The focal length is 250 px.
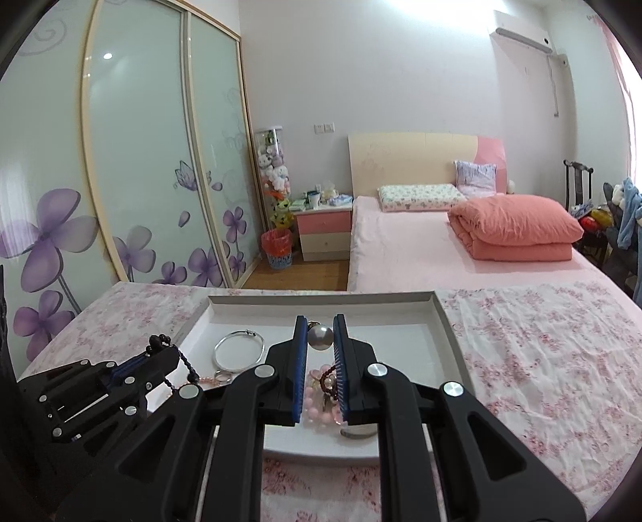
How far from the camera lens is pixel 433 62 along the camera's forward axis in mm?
1487

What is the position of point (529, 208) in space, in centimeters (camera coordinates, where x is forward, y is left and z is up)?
(86.2, -101.0, 25.4)

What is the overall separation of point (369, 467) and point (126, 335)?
41.3 cm

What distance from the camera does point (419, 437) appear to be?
0.046m

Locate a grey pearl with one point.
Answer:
(320, 336)

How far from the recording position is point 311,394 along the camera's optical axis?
211 millimetres

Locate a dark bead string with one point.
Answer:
(183,359)

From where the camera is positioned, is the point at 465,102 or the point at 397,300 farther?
the point at 465,102

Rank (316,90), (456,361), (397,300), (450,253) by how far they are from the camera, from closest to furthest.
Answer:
(456,361) → (397,300) → (450,253) → (316,90)

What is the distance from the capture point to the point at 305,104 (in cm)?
186.1

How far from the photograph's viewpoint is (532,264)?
2.831ft

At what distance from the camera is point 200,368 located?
257 mm

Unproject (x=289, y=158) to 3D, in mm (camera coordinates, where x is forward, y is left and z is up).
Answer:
(2099, 278, 929)

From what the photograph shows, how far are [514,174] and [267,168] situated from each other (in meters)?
2.357

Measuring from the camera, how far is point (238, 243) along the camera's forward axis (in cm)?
189.1

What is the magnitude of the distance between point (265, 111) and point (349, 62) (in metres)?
0.887

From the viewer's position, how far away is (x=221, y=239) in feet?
5.398

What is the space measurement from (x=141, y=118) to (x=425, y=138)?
6.731ft

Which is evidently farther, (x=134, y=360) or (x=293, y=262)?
(x=293, y=262)
